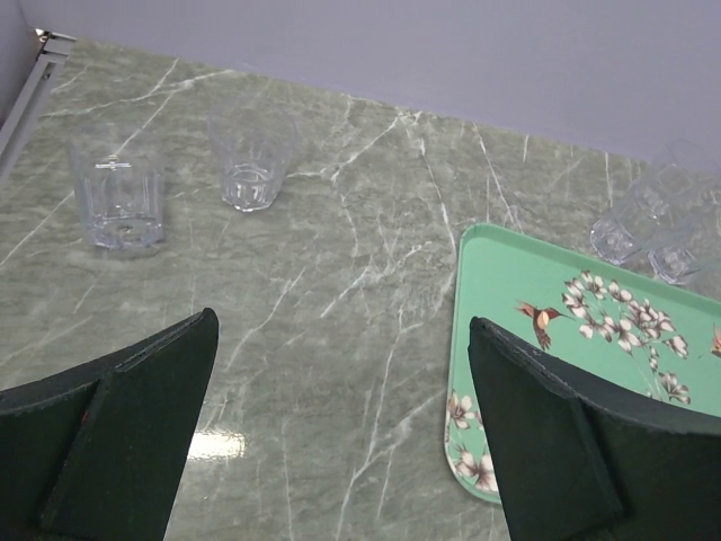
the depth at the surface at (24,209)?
approximately 40.9 centimeters

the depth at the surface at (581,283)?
approximately 55.2 centimeters

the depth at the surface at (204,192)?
approximately 47.2 centimeters

